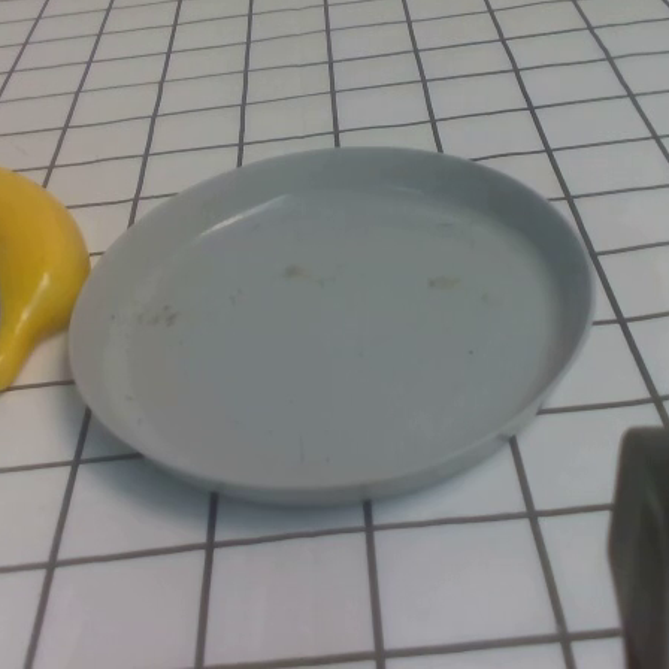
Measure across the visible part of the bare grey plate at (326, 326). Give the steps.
Physical size ≈ 18.4 cm
Opposite edges: (72, 363), (591, 289)
Size in pixels = sqrt((591 - 72)^2 + (363 - 289)^2) = 524 px
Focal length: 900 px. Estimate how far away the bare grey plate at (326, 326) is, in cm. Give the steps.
Depth = focal length * physical size / size in pixels = 900 * 18.4 / 524 = 31.6 cm
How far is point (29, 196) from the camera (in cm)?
37.7
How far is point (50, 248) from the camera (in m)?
0.35
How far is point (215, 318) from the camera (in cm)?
35.0
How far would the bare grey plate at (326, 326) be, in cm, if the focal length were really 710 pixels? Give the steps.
Depth = focal length * physical size / size in pixels = 710 * 18.4 / 524 = 24.9 cm
